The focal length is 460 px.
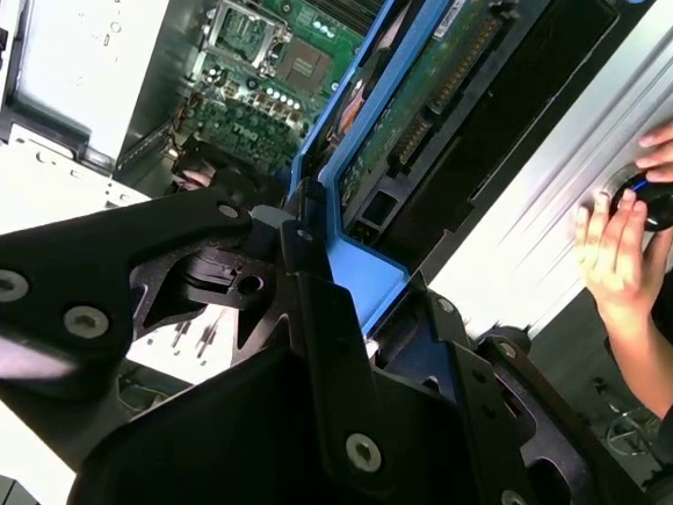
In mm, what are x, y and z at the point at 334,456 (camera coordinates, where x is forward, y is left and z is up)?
(62, 0, -28)

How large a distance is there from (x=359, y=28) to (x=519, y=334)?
427 mm

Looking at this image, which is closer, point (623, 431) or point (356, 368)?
point (356, 368)

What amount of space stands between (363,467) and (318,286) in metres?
0.040

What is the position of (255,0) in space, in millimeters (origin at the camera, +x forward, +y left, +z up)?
(407, 72, 224)

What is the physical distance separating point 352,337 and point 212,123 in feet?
1.384

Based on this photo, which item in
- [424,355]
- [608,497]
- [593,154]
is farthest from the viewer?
[593,154]

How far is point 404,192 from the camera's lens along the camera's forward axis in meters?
0.134

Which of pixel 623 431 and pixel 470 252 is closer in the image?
pixel 470 252

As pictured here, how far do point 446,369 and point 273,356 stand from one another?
40 mm

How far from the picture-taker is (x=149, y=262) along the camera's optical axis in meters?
0.084

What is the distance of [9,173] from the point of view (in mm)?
336

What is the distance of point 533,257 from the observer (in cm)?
56.1

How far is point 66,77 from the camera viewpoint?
30.7cm

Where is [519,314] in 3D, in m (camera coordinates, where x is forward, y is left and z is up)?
(0.604, -0.238, -0.080)

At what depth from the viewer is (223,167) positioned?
0.405 m

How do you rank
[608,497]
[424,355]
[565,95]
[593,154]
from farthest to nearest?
[593,154] → [565,95] → [424,355] → [608,497]

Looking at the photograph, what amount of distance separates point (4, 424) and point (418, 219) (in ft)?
0.358

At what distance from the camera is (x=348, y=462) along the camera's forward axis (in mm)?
63

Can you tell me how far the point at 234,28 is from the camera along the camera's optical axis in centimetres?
41.9

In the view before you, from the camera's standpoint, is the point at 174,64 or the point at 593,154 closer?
the point at 174,64

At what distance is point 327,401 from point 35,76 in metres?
0.343

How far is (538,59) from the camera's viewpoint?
0.376 ft
